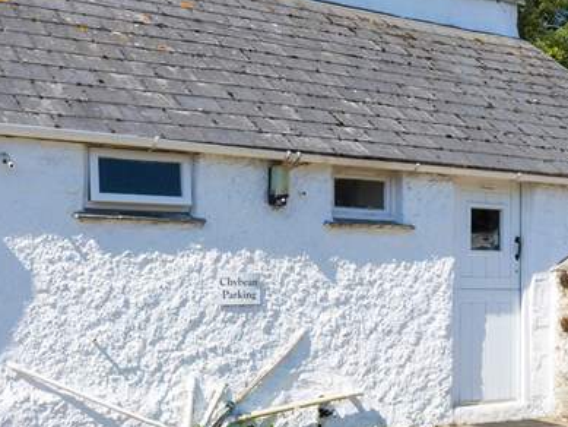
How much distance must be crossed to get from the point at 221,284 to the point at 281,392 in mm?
1091

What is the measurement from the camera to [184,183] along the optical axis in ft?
29.6

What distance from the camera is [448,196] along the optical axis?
10.2 meters

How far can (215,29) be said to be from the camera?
10.8 m

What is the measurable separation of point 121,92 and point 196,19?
6.87ft

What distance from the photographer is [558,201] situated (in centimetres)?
1097

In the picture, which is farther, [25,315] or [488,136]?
[488,136]

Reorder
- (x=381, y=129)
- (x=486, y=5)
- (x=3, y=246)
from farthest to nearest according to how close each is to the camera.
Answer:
(x=486, y=5) > (x=381, y=129) > (x=3, y=246)

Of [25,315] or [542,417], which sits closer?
[25,315]

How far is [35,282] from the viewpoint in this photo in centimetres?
835

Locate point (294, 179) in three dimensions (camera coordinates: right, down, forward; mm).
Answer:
(97, -295, 9469)

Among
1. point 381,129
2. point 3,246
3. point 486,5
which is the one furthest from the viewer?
point 486,5

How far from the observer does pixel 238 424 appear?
9.23 meters

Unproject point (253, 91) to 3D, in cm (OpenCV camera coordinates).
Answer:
(-26, -108, 985)

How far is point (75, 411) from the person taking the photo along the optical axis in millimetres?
8543

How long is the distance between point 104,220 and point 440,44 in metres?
5.81

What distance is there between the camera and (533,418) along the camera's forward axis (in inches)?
425

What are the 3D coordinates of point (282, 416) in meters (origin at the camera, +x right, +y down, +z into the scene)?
(0.00, 1.69, 9.45)

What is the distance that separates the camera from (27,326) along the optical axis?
8.34 meters

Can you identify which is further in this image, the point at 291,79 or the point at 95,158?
the point at 291,79

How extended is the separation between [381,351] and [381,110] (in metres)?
2.30

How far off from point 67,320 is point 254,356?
1.61 metres

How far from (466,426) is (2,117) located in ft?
16.6
